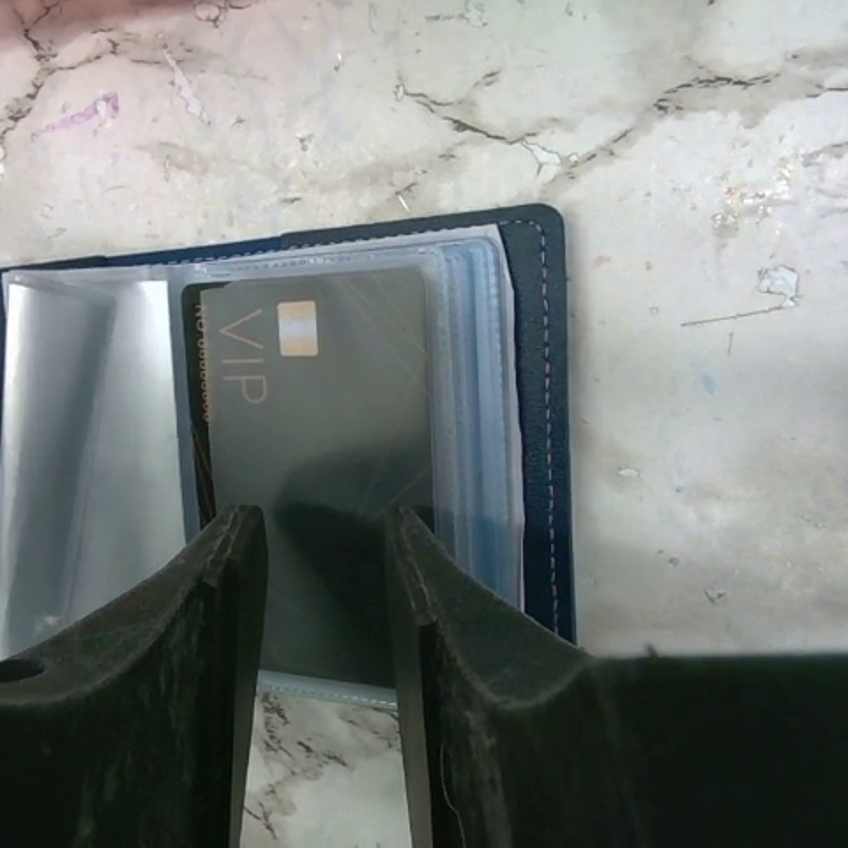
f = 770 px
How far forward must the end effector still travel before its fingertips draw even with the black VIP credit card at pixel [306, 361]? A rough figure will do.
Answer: 31 millimeters
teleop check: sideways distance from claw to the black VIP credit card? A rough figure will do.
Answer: left 4 millimeters
